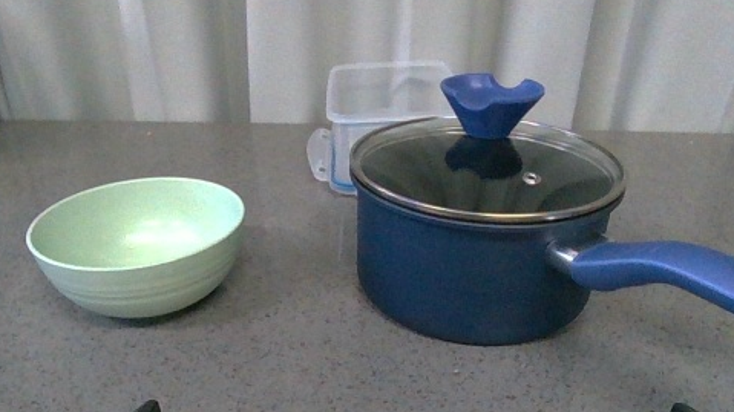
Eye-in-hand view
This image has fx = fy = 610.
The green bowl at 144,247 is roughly 4.8 inches across.
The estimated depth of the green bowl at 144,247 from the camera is 17.4 inches.
